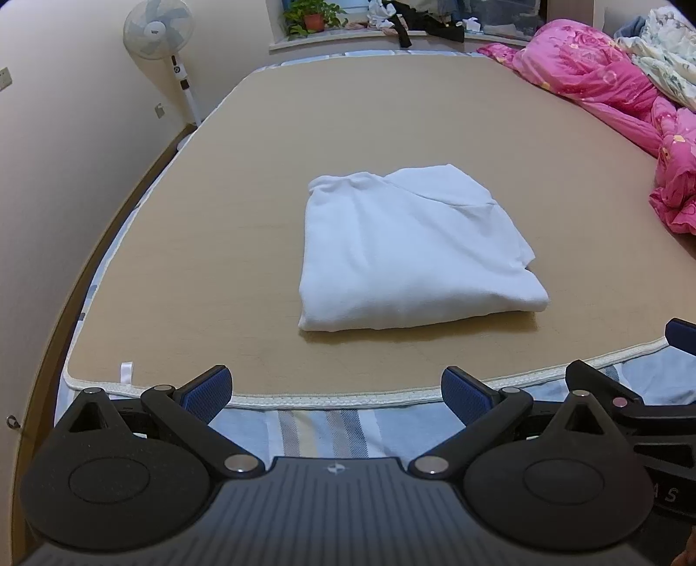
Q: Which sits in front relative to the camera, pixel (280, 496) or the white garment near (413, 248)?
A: pixel (280, 496)
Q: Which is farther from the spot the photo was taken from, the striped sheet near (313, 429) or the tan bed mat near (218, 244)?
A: tan bed mat
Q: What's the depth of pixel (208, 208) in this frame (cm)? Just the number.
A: 54.2
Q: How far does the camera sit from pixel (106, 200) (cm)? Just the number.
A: 133.0
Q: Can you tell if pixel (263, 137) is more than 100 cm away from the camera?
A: no
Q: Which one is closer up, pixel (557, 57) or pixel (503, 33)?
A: pixel (557, 57)
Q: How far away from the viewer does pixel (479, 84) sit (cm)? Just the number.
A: 89.2
